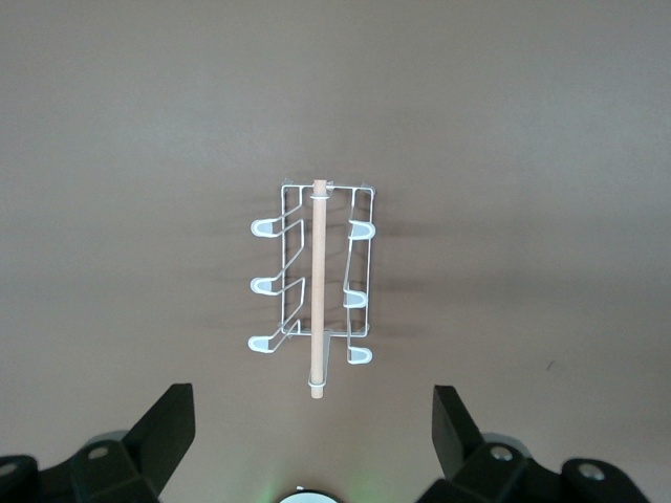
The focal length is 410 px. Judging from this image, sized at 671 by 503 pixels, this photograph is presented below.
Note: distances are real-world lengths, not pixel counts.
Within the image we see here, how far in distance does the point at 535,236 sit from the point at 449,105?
229 millimetres

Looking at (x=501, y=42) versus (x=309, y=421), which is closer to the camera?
(x=501, y=42)

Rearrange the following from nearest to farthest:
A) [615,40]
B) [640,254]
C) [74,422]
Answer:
[615,40]
[640,254]
[74,422]

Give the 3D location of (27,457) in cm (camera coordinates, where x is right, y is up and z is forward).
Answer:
(-7.6, -4.9, 9.9)

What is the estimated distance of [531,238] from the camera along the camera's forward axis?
600mm

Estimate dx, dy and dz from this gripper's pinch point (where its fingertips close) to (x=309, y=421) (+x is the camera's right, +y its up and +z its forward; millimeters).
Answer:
(-38, -214, 511)

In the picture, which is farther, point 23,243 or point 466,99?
point 23,243

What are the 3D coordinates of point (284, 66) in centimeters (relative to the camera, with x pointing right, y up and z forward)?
(-7.5, 26.3, 56.1)

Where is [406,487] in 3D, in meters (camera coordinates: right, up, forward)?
(0.116, -0.400, 0.696)

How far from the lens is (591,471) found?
0.096 metres

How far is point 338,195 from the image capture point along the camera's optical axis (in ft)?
1.945

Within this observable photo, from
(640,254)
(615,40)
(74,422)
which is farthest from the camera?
(74,422)

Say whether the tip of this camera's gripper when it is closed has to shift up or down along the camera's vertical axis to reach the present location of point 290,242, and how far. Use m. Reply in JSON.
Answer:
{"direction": "up", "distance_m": 0.082}

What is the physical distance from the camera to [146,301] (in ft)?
2.097

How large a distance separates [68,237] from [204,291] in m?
0.224

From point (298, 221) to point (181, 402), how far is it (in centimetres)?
46.7

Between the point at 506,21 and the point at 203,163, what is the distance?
46.2 cm

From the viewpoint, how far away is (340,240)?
0.607m

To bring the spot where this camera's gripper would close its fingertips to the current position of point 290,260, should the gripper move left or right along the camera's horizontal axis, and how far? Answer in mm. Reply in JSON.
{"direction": "left", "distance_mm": 61}

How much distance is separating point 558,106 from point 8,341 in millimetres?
919

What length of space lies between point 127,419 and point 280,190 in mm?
473

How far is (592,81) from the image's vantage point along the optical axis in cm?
55.2

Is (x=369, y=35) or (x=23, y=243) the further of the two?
(x=23, y=243)

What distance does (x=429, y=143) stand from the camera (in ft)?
1.890

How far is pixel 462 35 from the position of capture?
545 mm

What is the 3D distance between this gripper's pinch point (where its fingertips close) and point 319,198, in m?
0.282

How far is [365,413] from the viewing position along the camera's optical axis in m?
0.669
